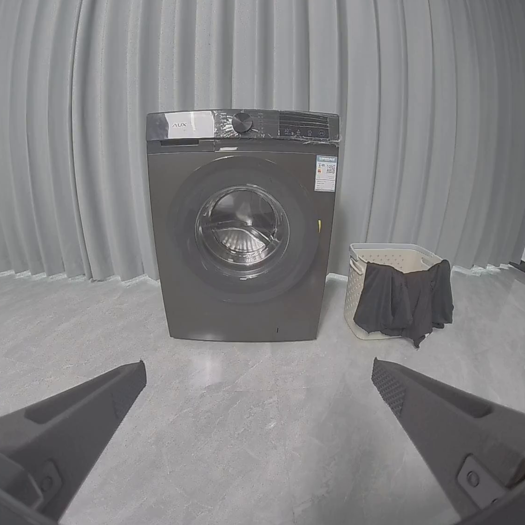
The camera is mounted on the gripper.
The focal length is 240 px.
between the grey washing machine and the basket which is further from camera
The basket
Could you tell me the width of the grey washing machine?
Approximately 59.6 centimetres
